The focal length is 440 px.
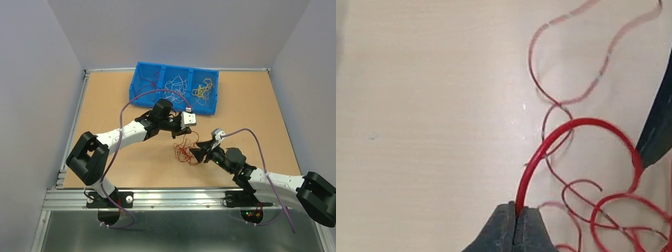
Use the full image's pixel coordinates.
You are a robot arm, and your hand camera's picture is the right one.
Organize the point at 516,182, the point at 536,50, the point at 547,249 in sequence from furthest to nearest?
the point at 536,50 > the point at 516,182 > the point at 547,249

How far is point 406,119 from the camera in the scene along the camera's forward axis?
299 millimetres

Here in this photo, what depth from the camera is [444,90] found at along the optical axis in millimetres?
301

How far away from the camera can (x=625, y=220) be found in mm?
255

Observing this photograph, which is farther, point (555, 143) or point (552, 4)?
point (552, 4)

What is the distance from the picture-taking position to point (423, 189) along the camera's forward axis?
28.2 cm

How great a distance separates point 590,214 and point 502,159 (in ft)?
0.215

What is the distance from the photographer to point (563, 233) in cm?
25.9

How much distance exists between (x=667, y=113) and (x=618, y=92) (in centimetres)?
13.1

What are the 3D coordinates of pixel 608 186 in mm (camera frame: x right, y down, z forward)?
(64, 37, 263)

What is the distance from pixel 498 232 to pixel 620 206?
0.530ft

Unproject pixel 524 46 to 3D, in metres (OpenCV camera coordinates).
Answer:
(0.014, -0.053, 0.301)

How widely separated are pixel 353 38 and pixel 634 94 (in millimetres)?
200

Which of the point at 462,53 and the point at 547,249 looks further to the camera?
the point at 462,53

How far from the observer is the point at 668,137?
0.163 metres

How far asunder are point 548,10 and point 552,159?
0.344 ft

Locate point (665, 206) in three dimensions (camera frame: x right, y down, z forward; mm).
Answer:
(97, 48, 253)

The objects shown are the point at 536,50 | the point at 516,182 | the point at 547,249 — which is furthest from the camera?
the point at 536,50

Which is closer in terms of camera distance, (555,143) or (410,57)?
(555,143)

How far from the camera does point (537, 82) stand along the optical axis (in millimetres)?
292

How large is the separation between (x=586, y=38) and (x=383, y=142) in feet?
0.497

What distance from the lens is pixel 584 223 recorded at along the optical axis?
0.258m

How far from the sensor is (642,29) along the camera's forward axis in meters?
0.291
